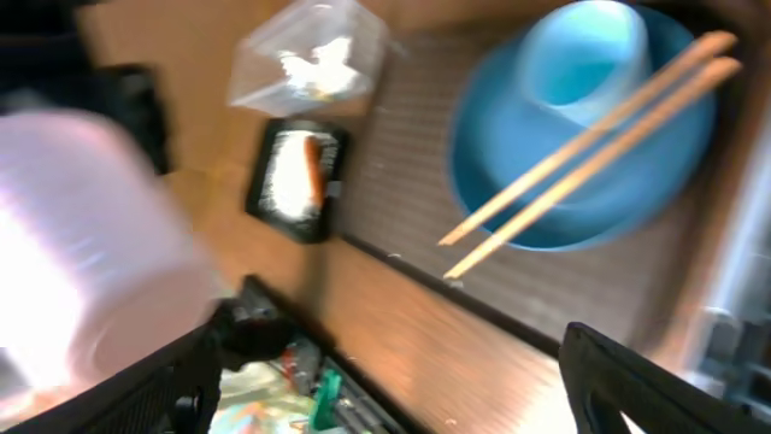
Question: how far till the fingertips are even with the small light blue cup
Use centimetres. Leave out the unit.
Answer: 26.4

Question: To get my fingers lined up with the small light blue cup, which way and how far do I move sideways? Use centimetres. Leave out the unit. Positive means right.
Answer: 16.1

Question: In the wrist cam, what up/down offset separates the end effector's pointing axis from the small light blue cup? Use centimetres. Leave out the unit. Use signs: + is down.
Answer: -5.3

